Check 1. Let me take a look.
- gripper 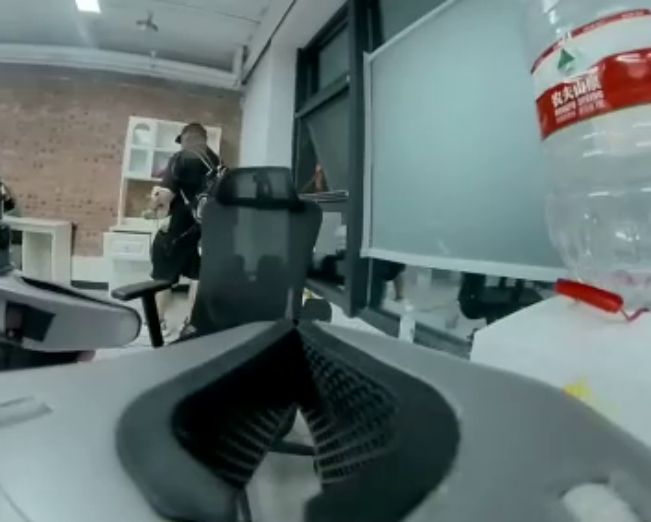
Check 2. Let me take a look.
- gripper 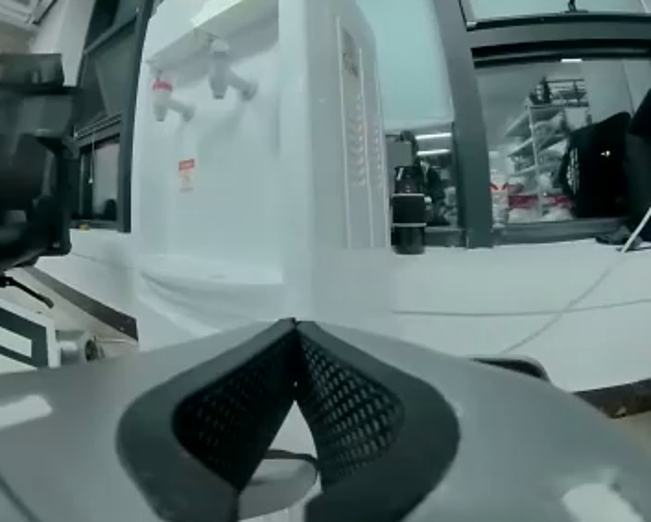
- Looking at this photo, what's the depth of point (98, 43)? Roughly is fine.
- 4 ft
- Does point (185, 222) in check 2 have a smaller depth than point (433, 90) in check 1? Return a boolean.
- True
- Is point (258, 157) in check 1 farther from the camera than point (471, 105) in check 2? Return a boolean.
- True
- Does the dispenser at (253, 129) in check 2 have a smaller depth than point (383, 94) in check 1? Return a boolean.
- True
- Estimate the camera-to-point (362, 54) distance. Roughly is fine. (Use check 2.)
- 1 ft
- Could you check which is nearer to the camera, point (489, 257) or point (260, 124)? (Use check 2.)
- Point (260, 124)
